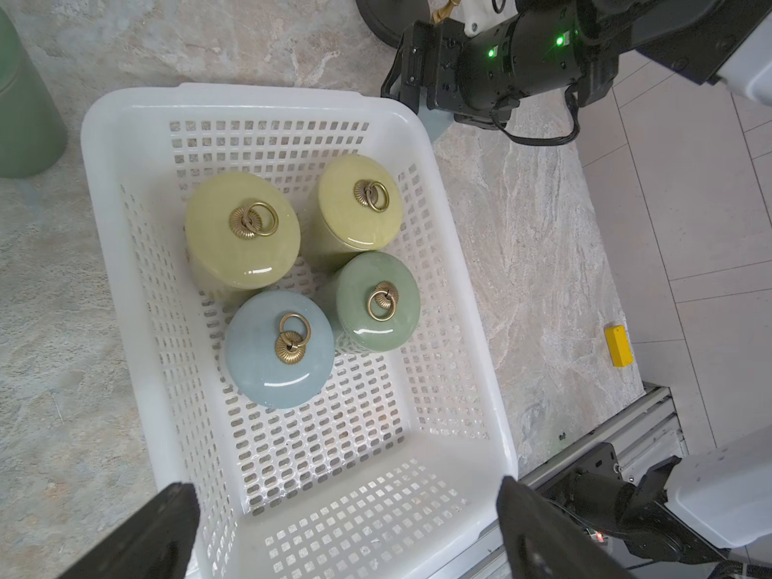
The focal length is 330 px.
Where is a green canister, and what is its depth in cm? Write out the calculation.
Location: (370, 299)
Edges: (350, 260), (391, 349)
Apparent size = √((391 − 350)² + (349 − 260)²) = 98 px
Physical size ≈ 7.6 cm
Distance = focal length × physical size ÷ apparent size = 330 × 7.6 ÷ 98 = 25.6 cm
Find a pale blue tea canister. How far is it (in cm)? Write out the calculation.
Location: (279, 335)
Edges: (224, 349), (334, 349)
Apparent size = 334 − 224 = 110 px
Physical size ≈ 7.6 cm
Distance = focal length × physical size ÷ apparent size = 330 × 7.6 ÷ 110 = 22.8 cm
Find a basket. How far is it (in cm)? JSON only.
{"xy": [348, 491], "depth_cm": 30.4}
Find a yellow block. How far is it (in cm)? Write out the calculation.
Location: (622, 358)
Edges: (614, 326), (624, 366)
Apparent size = √((624 − 614)² + (366 − 326)²) = 41 px
Physical size ≈ 6.4 cm
Distance = focal length × physical size ÷ apparent size = 330 × 6.4 ÷ 41 = 51.5 cm
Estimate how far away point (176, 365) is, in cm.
22.8
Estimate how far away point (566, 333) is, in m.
0.501
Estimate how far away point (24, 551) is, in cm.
22.8
